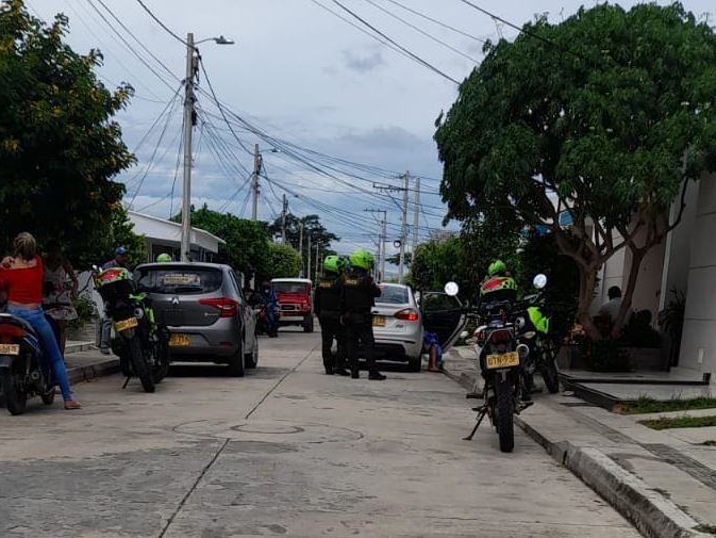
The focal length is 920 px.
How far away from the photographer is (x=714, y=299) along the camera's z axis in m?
13.0

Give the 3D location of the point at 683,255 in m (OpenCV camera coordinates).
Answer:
(5.59, -0.24, 15.80)

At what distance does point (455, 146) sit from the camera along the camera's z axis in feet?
46.8

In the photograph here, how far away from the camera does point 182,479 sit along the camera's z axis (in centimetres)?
626

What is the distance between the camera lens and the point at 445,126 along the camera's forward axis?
14.9 metres

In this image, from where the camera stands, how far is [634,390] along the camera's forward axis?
1239 cm

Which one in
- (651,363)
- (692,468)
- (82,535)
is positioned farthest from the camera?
(651,363)

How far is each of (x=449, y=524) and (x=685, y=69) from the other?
979 cm

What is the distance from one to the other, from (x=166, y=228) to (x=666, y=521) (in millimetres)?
31463

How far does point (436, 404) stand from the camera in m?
11.7

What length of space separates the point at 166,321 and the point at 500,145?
541cm

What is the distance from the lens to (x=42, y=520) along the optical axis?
517cm

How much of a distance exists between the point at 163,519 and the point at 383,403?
619 centimetres

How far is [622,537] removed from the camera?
18.0 ft

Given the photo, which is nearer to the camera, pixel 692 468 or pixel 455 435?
pixel 692 468

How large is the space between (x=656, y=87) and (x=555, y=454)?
22.9ft

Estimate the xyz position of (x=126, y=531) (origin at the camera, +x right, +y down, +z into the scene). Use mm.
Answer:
(-1264, 1427, 5010)

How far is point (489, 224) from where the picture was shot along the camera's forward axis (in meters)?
16.0

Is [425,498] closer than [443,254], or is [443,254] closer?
[425,498]

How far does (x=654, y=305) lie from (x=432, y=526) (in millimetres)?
13686

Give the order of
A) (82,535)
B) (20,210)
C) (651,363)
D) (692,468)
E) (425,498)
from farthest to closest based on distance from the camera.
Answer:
1. (651,363)
2. (20,210)
3. (692,468)
4. (425,498)
5. (82,535)

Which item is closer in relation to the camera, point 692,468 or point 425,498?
point 425,498

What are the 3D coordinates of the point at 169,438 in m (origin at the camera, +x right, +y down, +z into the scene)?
(-1.61, 1.45, 7.87)
